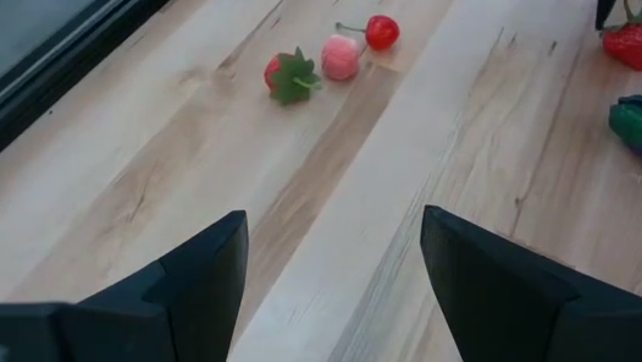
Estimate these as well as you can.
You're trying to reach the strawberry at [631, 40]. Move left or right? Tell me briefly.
Measured against the claw, the strawberry at [631, 40] lies right.
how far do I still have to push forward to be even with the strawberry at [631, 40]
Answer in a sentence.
Along the gripper's pointing direction, the strawberry at [631, 40] lies ahead of the fingertips by 6.8 inches.
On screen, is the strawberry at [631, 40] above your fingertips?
Yes.
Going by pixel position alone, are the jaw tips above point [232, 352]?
Yes.
